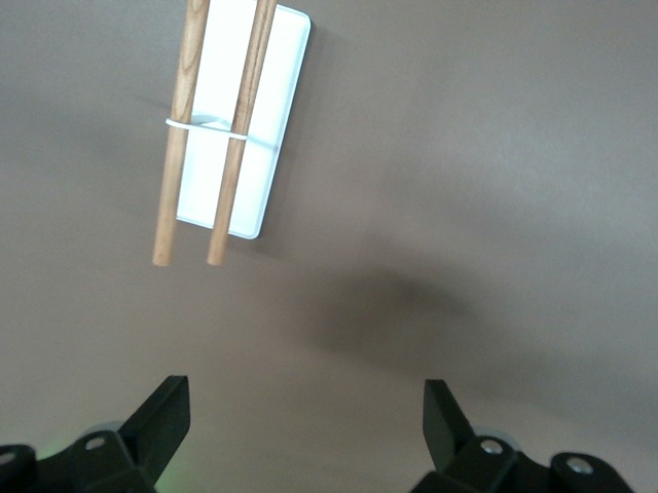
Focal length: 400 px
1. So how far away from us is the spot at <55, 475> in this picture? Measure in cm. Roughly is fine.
10 cm.
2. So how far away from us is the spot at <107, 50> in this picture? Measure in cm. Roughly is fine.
40 cm.
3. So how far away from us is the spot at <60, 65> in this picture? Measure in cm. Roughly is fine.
41 cm.
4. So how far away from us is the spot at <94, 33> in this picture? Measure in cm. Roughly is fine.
40 cm.
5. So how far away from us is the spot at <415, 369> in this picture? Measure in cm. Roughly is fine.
53 cm.
